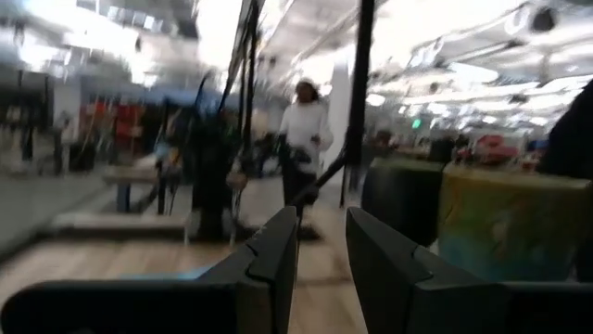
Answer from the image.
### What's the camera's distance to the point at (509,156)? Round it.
That's 187 in.

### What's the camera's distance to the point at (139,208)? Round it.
That's 78 in.

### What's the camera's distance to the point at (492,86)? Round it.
That's 188 in.

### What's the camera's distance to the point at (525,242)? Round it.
That's 9 in.

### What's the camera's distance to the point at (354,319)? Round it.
That's 19 in.

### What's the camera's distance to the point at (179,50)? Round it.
That's 190 in.

